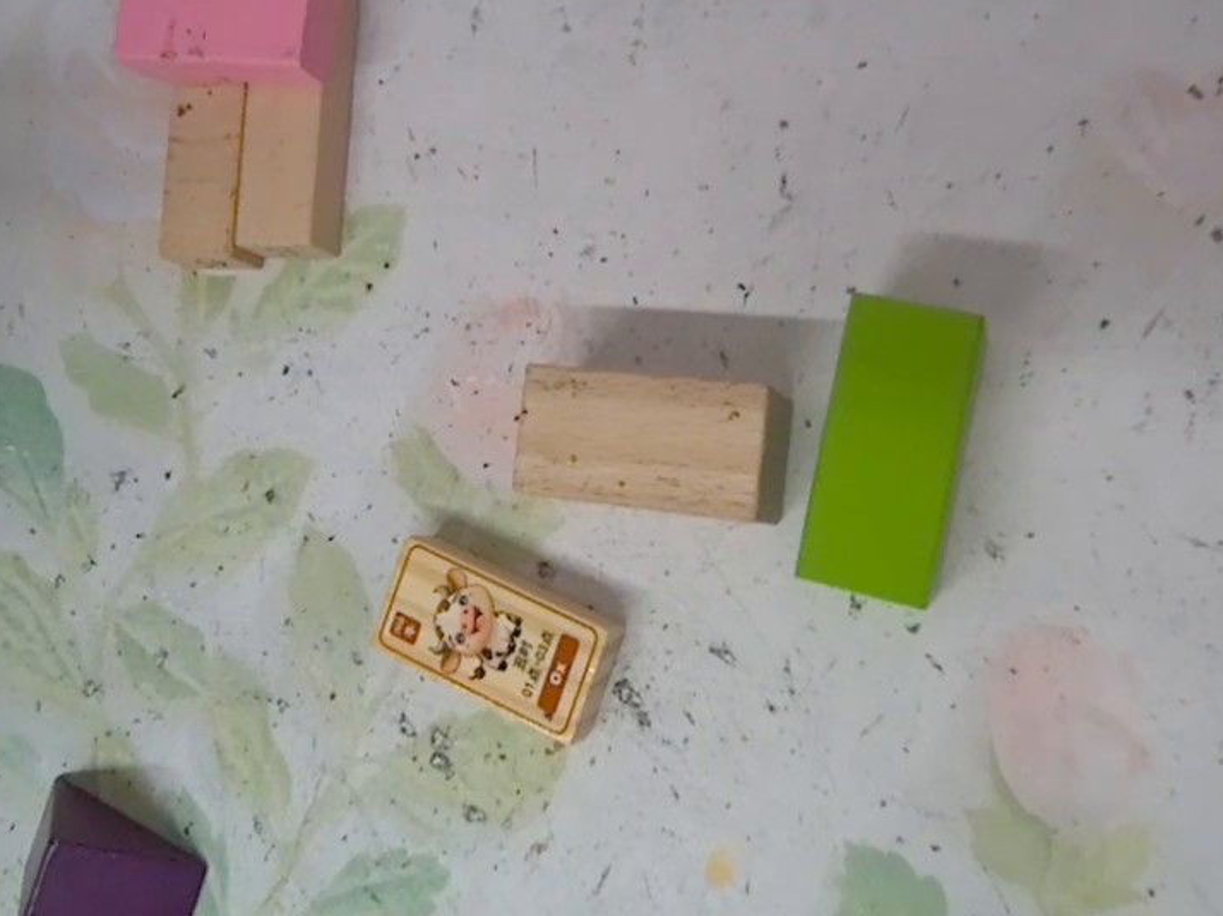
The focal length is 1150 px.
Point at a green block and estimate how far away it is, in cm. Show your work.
Pixel: (889, 456)
Opposite edges: (821, 436), (960, 464)
Size in the image = √((960 − 821)² + (464 − 436)²) = 142 px
Real size ≈ 3.0 cm
Depth = focal length × real size / size in the image = 1150 × 3.0 / 142 = 24.3 cm
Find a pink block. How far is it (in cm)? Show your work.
Pixel: (216, 12)
Opposite edges: (119, 17), (355, 21)
Size in the image = √((355 − 119)² + (21 − 17)²) = 236 px
Real size ≈ 6.4 cm
Depth = focal length × real size / size in the image = 1150 × 6.4 / 236 = 31.2 cm
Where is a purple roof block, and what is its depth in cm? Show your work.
Pixel: (113, 884)
Opposite edges: (32, 858), (194, 909)
Size in the image = √((194 − 32)² + (909 − 858)²) = 170 px
Real size ≈ 4.4 cm
Depth = focal length × real size / size in the image = 1150 × 4.4 / 170 = 29.8 cm
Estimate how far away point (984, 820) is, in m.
0.27
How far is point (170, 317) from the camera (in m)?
0.34
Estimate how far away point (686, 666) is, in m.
0.29
